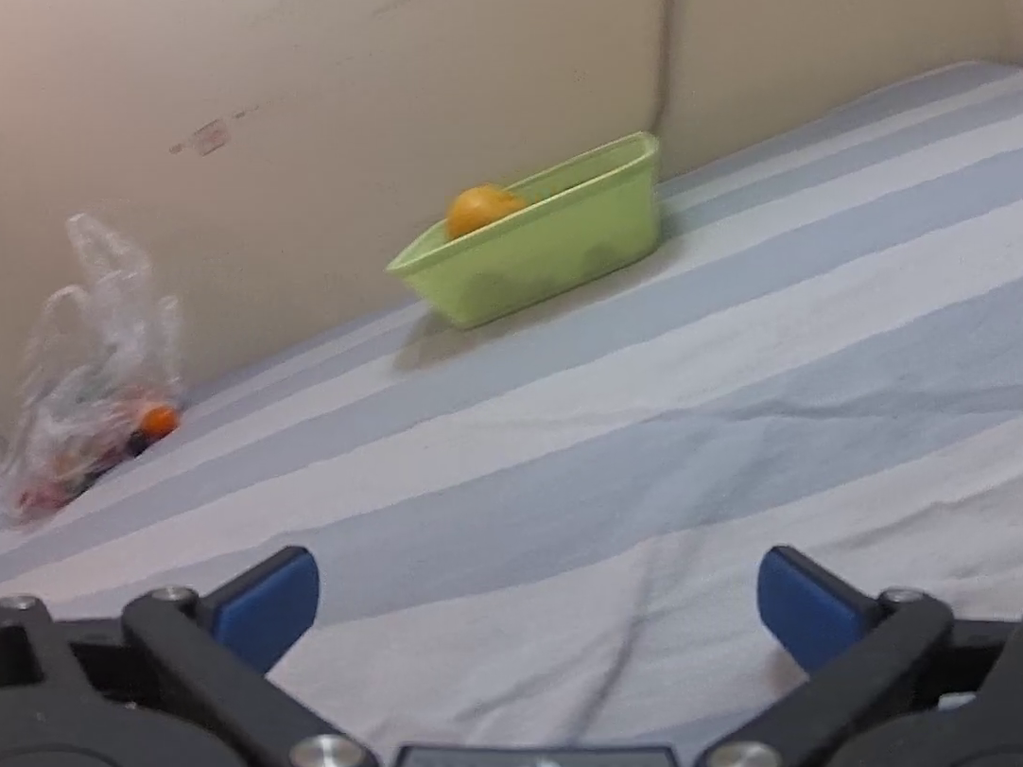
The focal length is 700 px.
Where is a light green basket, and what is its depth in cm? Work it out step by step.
Location: (589, 221)
Edges: (414, 290), (653, 189)
Apparent size = √((653 - 414)² + (290 - 189)²) = 259 px
Real size ≈ 15.2 cm
Distance = focal length × real size / apparent size = 700 × 15.2 / 259 = 41.1 cm
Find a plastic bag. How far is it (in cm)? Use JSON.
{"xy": [106, 340], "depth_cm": 59.8}
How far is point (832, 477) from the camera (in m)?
0.18
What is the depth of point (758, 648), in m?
0.15
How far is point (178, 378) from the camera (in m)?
0.64
